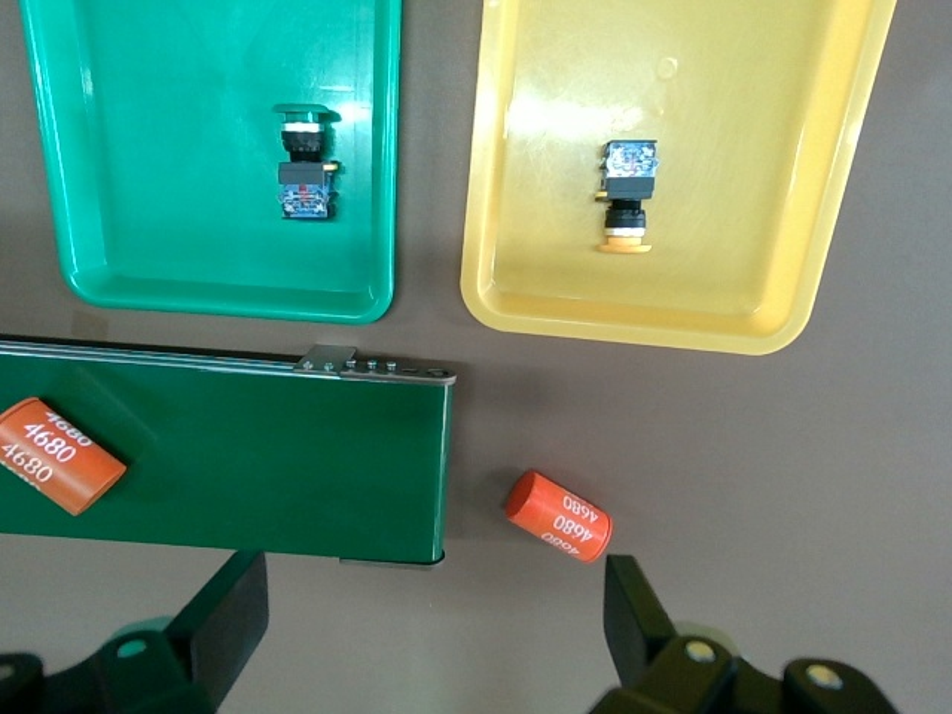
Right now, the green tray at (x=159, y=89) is 424mm from the gripper tips.
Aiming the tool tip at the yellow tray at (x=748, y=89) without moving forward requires 206mm to the right and 223mm up.
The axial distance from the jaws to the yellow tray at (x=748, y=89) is 271mm.
